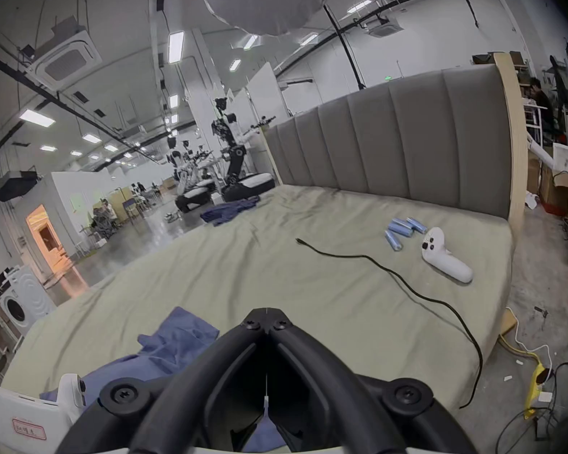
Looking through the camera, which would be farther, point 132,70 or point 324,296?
point 132,70

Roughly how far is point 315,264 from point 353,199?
1.095 ft

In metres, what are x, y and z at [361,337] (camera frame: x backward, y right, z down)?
(-0.253, 0.113, 0.155)

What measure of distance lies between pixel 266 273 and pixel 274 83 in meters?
2.685

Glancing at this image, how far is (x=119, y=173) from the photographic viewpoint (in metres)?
5.755

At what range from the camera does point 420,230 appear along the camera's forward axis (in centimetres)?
40.3

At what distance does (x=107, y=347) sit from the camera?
1.069 ft

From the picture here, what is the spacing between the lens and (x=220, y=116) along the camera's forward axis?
2.419m

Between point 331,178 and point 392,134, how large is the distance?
1.119 ft

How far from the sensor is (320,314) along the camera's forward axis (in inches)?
12.44

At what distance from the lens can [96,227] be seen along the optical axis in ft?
15.112

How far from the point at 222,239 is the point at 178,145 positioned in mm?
4145

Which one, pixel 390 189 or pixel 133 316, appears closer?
pixel 133 316

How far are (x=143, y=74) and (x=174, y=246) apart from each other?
301.74 inches

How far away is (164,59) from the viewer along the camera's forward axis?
169.62 inches

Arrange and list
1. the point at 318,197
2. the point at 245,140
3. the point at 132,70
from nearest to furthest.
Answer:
the point at 318,197 → the point at 245,140 → the point at 132,70

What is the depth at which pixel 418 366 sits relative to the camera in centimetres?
18.0

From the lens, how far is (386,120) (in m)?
0.485

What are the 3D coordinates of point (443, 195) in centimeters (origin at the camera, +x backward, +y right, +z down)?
(-44.8, 43.3, -8.3)

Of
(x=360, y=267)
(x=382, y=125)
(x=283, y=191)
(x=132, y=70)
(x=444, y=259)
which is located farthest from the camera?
(x=132, y=70)

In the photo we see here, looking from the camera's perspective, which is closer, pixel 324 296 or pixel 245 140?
pixel 324 296

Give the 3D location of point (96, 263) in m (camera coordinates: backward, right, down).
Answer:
(-3.195, -4.104, 0.824)

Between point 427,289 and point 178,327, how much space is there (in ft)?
1.571
